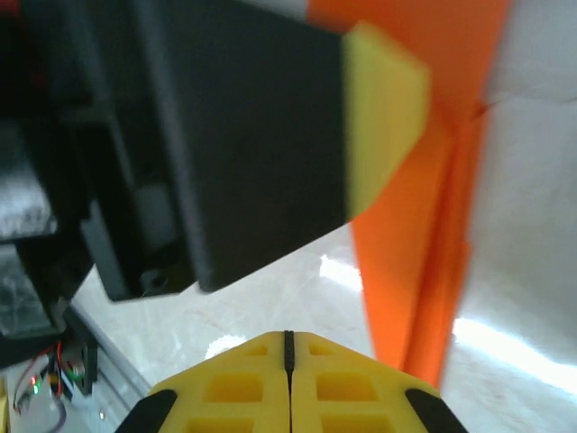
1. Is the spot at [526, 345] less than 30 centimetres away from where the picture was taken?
Yep.
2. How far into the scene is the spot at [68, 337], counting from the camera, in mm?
Looks like 372 millimetres.
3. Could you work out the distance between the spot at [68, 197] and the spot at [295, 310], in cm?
Around 12.2 centimetres, point to point.
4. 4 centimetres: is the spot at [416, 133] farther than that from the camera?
Yep.
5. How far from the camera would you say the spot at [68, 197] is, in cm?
Close to 6.4 centimetres.
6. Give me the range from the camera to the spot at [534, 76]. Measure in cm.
That's 9.8 centimetres.
